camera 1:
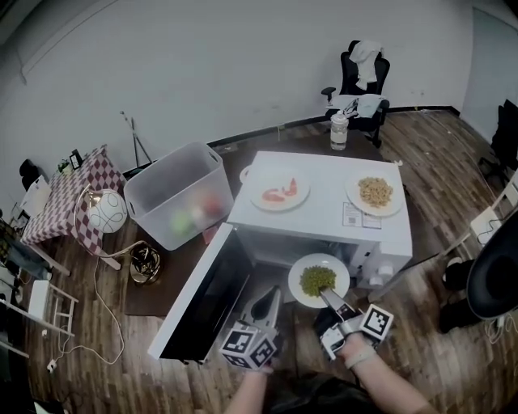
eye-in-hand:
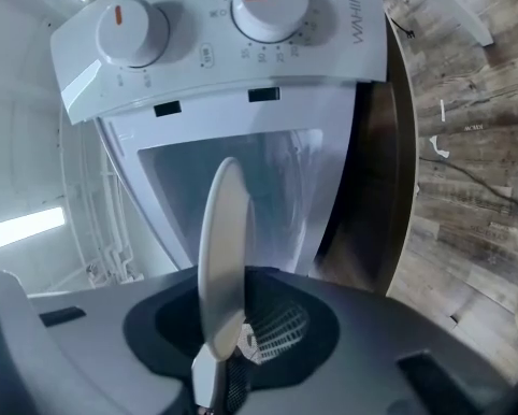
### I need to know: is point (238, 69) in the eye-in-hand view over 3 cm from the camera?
yes

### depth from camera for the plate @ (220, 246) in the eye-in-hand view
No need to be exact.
approx. 9 cm

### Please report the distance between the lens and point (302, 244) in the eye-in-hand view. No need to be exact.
approx. 24 cm

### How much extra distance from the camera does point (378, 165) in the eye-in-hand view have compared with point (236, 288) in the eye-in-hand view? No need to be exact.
approx. 3 cm

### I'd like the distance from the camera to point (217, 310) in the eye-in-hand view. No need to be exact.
approx. 9 cm

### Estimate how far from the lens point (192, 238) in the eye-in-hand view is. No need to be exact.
approx. 26 cm

